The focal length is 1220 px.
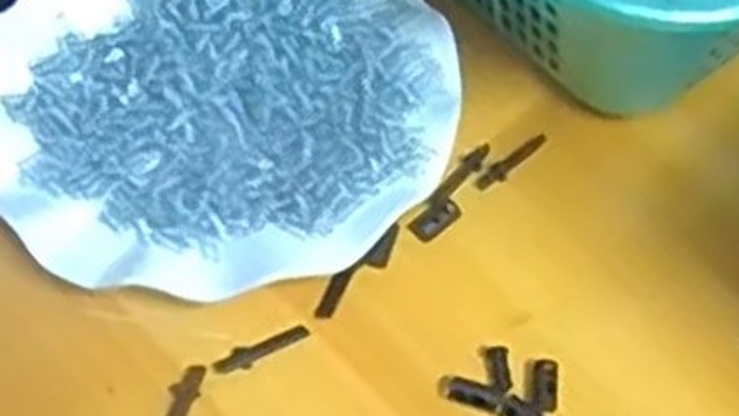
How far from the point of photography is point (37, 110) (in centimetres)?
48.5

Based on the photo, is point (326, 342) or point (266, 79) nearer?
point (326, 342)

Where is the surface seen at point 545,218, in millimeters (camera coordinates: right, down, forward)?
(69, 4, 479)

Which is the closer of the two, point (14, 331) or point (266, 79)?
point (14, 331)

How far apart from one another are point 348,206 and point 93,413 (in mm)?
116

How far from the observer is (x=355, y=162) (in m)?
0.469

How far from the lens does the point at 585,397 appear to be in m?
0.434

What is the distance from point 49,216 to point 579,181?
7.95 inches

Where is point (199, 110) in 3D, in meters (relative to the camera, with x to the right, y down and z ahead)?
(-0.065, -0.037, 0.485)

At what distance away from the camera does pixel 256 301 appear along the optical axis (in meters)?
0.449

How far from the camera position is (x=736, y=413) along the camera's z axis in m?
0.430

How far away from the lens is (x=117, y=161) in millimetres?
476

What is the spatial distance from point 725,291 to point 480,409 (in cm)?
11.1

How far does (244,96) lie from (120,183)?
0.059 m

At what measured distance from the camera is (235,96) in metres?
0.489

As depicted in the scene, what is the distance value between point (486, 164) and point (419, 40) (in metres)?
0.057

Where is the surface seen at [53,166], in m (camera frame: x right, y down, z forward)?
(-0.117, -0.015, 0.472)

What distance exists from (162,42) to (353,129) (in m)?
0.087

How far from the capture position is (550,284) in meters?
0.463

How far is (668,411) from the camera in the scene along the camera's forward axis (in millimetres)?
431
